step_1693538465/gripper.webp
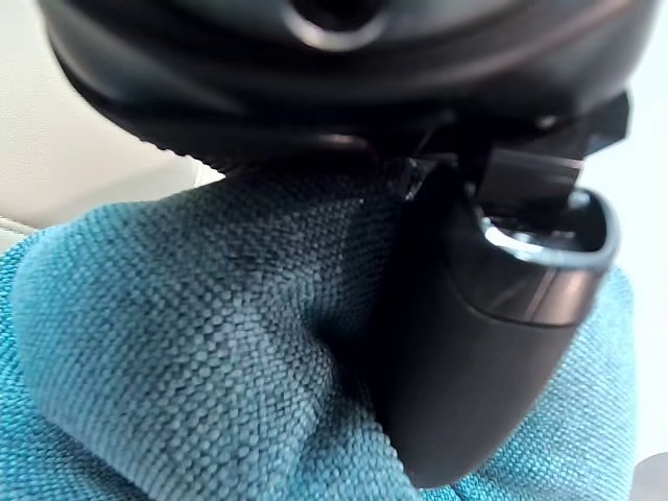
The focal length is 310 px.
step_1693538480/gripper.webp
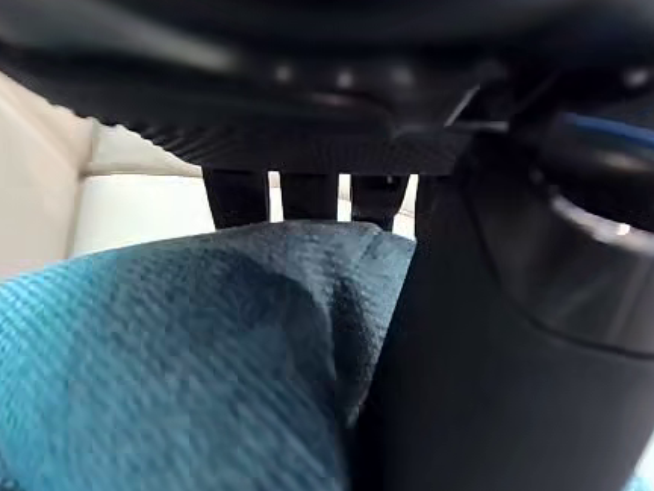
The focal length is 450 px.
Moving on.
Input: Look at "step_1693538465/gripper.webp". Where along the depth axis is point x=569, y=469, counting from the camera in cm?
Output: 7.0 centimeters
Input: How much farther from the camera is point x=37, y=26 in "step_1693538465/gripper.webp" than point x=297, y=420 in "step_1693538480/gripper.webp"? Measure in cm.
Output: 19.3 centimeters
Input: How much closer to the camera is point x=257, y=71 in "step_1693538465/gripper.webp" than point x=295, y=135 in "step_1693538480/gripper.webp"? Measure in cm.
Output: 2.3 centimeters
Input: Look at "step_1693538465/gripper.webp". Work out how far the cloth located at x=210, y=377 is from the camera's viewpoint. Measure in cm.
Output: 5.0 centimeters
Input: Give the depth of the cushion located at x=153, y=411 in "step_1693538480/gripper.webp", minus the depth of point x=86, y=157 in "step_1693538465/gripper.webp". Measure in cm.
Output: -25.3 centimeters
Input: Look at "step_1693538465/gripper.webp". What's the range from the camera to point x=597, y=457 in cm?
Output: 7.1 centimeters
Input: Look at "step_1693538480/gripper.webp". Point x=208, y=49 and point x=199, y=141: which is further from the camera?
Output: point x=199, y=141
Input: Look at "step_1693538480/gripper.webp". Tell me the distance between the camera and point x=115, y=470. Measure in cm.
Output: 5.6 centimeters
